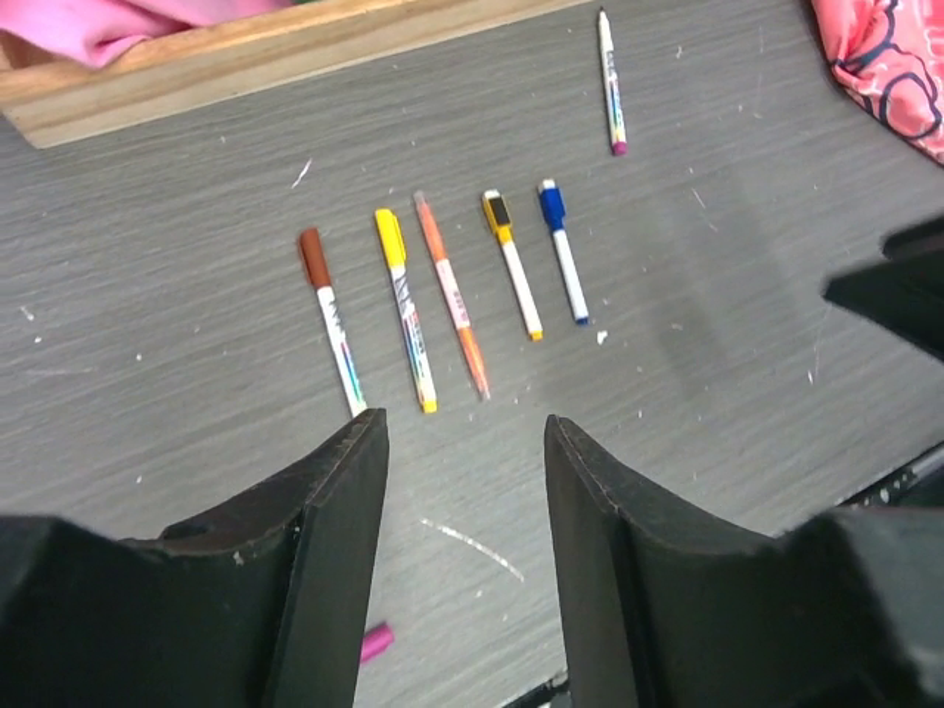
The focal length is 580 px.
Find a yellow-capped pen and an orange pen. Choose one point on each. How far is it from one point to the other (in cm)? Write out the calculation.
Yellow-capped pen: at (496, 213), depth: about 41.3 cm
Orange pen: at (434, 239), depth: about 40.3 cm
Difference across the image: about 4.8 cm
Depth difference = 41.3 - 40.3 = 1.0 cm
Total distance = sqrt(difference across the image^2 + depth difference^2) = sqrt(4.8^2 + 1.0^2) = 4.9 cm
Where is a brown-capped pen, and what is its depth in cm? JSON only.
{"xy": [310, 242], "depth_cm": 37.8}
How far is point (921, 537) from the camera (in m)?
0.03
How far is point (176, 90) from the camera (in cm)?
36.3
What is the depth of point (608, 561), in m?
0.08
